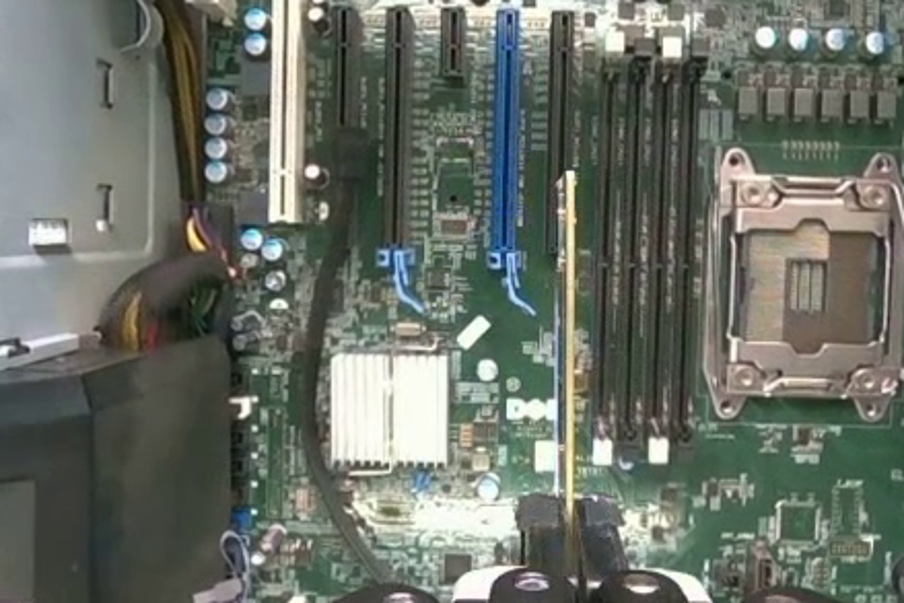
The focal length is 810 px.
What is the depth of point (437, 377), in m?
0.307
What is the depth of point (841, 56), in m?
0.305
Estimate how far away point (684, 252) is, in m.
0.307
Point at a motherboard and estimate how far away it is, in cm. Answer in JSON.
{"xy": [701, 217], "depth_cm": 30.8}
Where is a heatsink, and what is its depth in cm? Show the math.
Location: (388, 394)
Endpoints: (330, 410), (447, 410)
Size in pixels = 447 − 330 = 117 px
True size ≈ 4.4 cm
Distance from the camera = focal length × true size / size in pixels = 810 × 4.4 / 117 = 30.5 cm
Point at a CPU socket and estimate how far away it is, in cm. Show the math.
Location: (806, 278)
Endpoints: (806, 397), (809, 177)
Size in pixels = √((809 − 806)² + (397 − 177)²) = 220 px
True size ≈ 8.3 cm
Distance from the camera = focal length × true size / size in pixels = 810 × 8.3 / 220 = 30.6 cm
